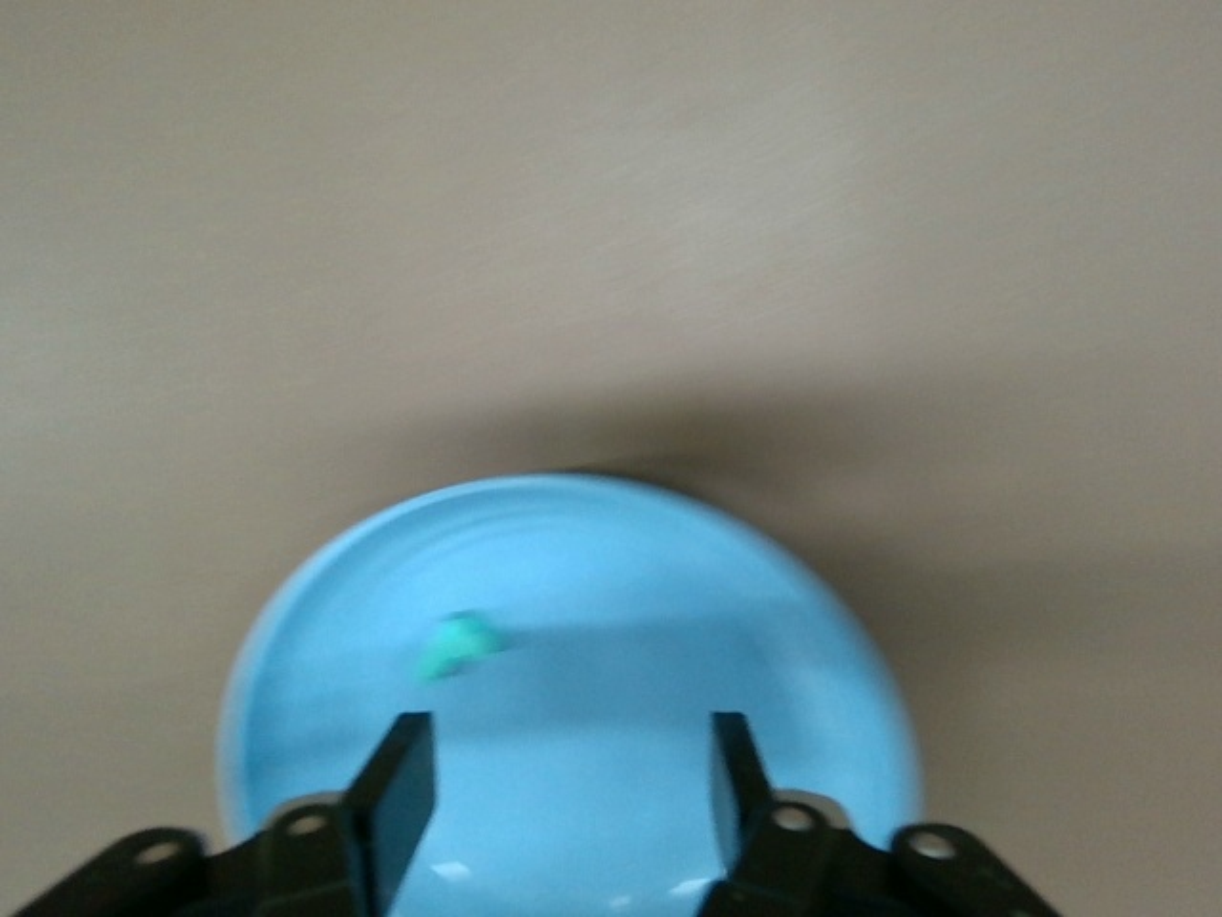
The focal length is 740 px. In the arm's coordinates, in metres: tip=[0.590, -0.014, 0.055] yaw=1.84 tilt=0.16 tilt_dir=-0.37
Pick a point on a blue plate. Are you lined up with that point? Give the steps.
Blue plate: at (638, 612)
Where the gripper would land: (599, 637)
Offset right in the image: about 0.012 m
Offset up in the image: about 0.008 m
Image right, in the arm's axes = (cos(yaw), sin(yaw)) = (cos(1.84), sin(1.84)) = (-0.266, 0.964)
Image up, in the arm's axes = (-sin(yaw), cos(yaw)) = (-0.964, -0.266)
Move = offset right * image right + offset up * image up = 0.012 * (-0.266, 0.964) + 0.008 * (-0.964, -0.266) = (-0.011, 0.009) m
Target = tip + move = (0.590, -0.014) + (-0.011, 0.009) = (0.579, -0.005) m
Length of the move = sqrt((-0.011)^2 + 0.009^2) = 0.014 m
Lined up (within 0.02 m)? 0.014 < 0.02, so yes
